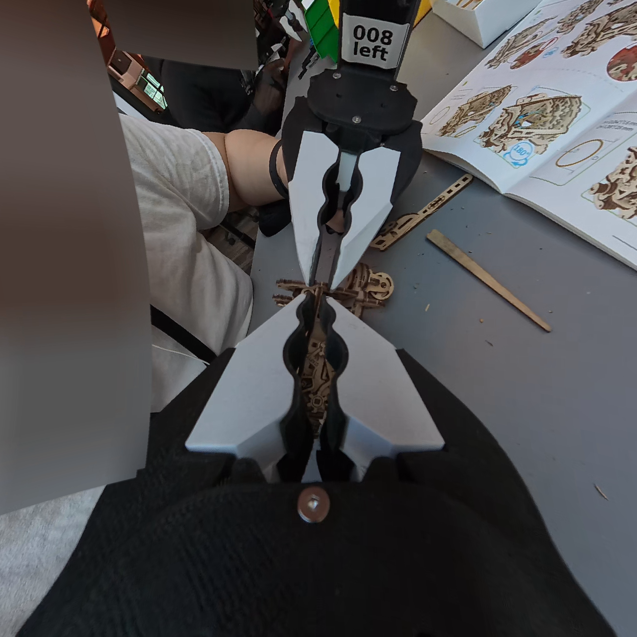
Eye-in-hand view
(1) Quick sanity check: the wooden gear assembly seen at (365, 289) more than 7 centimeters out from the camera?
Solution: yep
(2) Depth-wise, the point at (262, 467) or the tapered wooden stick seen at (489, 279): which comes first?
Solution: the point at (262, 467)
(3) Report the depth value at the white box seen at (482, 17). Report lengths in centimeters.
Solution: approximately 23.3 centimeters
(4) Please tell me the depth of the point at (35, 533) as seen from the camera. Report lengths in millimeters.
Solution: approximately 160 millimeters
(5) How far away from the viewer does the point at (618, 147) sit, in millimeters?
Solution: approximately 136 millimeters
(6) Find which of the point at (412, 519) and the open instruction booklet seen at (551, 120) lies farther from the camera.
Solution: the open instruction booklet seen at (551, 120)
